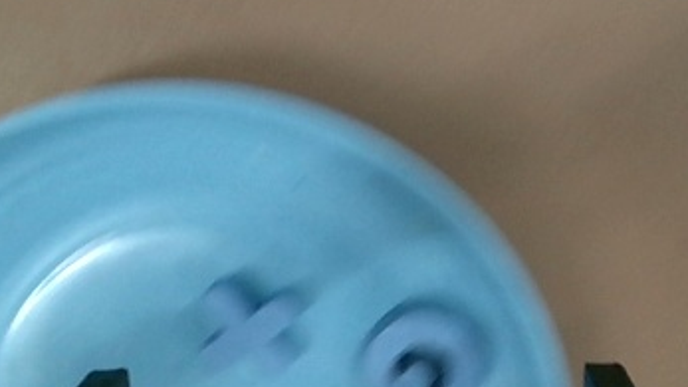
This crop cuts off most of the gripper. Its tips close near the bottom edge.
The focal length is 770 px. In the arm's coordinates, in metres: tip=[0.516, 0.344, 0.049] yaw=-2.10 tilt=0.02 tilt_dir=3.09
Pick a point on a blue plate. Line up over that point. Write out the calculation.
Blue plate: pixel (336, 344)
Where the gripper would land: (365, 298)
Gap right in the picture ≈ -0.009 m
Gap up in the picture ≈ -0.013 m
Picture right, in the arm's axes = (cos(yaw), sin(yaw)) = (cos(-2.10), sin(-2.10)) = (-0.505, -0.863)
Picture up, in the arm's axes = (-sin(yaw), cos(yaw)) = (0.863, -0.505)
Move = gap right × picture right + gap up × picture up = -0.009 × (-0.505, -0.863) + (-0.013) × (0.863, -0.505) = (-0.007, 0.014) m
New position = tip + move = (0.516, 0.344) + (-0.007, 0.014) = (0.509, 0.358) m
Length of the move = √((-0.007)² + 0.014²) = 0.016 m
Already lined up (within 0.02 m)? 0.016 < 0.02, so yes
